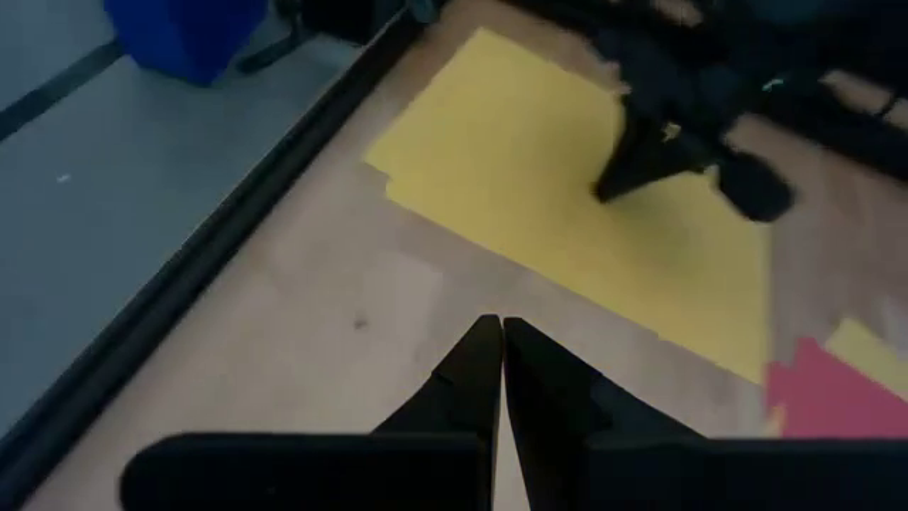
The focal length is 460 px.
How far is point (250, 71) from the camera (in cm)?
137.2
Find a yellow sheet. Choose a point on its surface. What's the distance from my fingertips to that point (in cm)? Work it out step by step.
Where the fingertips would meet: pixel (500, 340), depth ≈ 11.0 cm
Yellow sheet: pixel (493, 151), depth ≈ 38.8 cm
Forward = object depth − fingertip depth = 38.8 − 11.0 = 27.8 cm
Right of the fingertips ≈ 2.0 cm
Down from the fingertips ≈ -11.1 cm
Straight-line distance = √(forward² + right² + down²) = √(27.8² + 2.0² + (-11.1)²) = 30.0 cm
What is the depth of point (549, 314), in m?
0.32
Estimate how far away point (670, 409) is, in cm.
30.2
